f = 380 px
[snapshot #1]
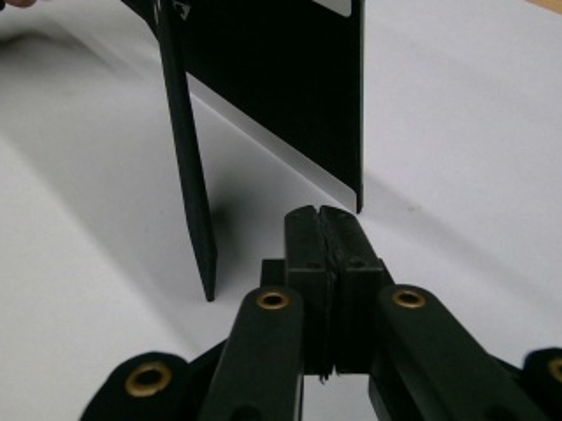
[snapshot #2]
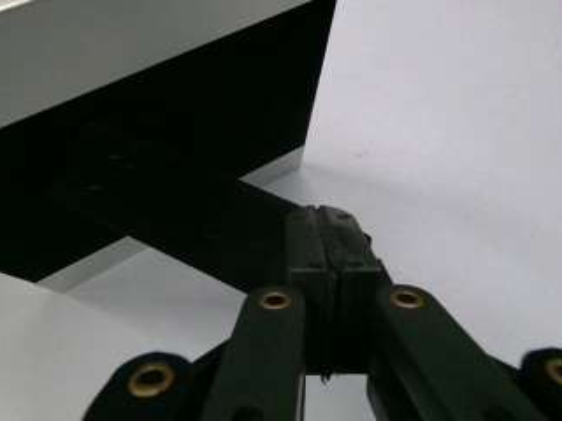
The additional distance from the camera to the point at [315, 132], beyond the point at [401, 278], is 0.060m.
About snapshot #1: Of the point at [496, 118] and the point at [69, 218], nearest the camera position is the point at [69, 218].
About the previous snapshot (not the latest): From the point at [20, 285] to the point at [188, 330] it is 0.092m.
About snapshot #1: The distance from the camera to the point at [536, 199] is 0.217m.
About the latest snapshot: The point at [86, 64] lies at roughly 0.113m from the camera.
